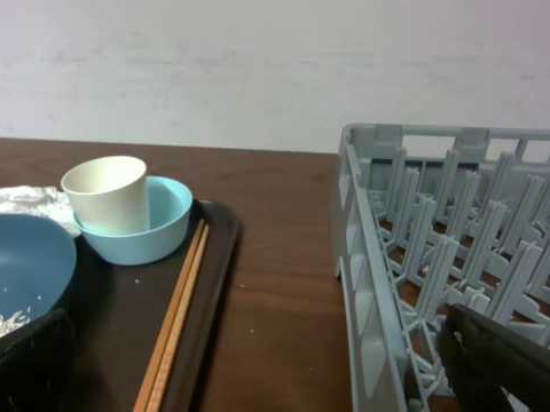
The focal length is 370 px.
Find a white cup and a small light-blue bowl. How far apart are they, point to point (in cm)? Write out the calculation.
White cup: at (115, 200), depth ≈ 32.7 cm
Small light-blue bowl: at (141, 247), depth ≈ 35.3 cm
Gap in the image plane ≈ 4.7 cm
Depth gap = 35.3 − 32.7 = 2.6 cm
Total distance = √(gap in the image plane² + depth gap²) = √(4.7² + 2.6²) = 5.4 cm
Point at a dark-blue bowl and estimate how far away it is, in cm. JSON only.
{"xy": [0, 255], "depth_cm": 35.1}
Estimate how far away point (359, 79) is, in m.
0.548
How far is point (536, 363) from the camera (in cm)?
6.7
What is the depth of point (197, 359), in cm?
27.7
